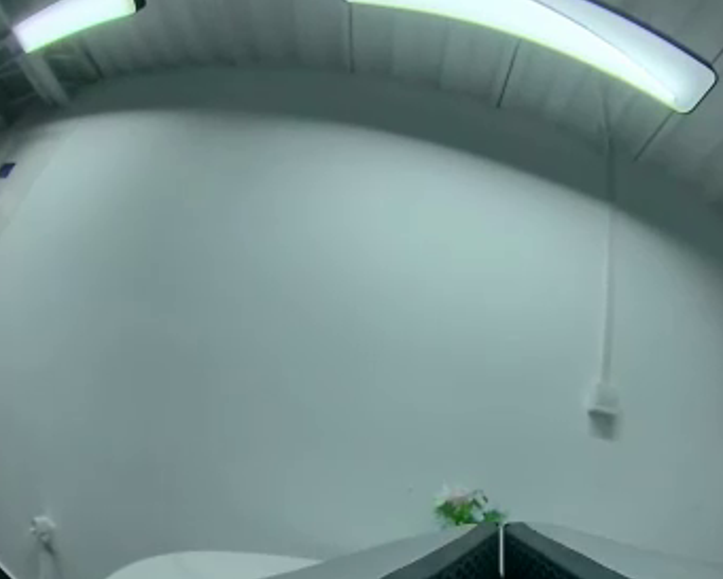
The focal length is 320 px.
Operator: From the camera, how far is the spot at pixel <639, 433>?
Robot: Roughly 0.658 m from the viewpoint.
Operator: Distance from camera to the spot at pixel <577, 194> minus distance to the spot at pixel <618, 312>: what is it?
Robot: 0.248 m, approximately.
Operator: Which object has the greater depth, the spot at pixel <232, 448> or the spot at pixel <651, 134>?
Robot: The spot at pixel <651, 134> is the more distant one.
